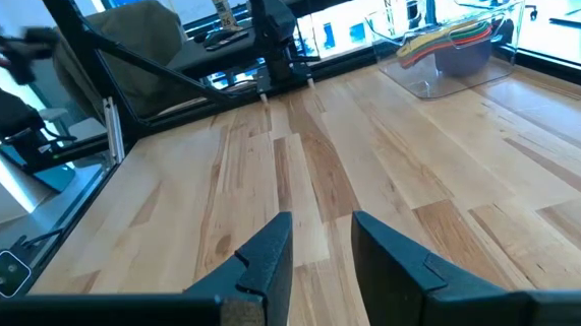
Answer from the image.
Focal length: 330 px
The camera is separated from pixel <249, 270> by 0.065 meters.
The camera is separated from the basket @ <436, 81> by 0.491 meters.
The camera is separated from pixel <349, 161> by 0.427 meters.
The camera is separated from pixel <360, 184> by 0.380 meters.
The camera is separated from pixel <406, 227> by 0.304 meters.
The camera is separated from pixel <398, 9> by 0.676 meters.
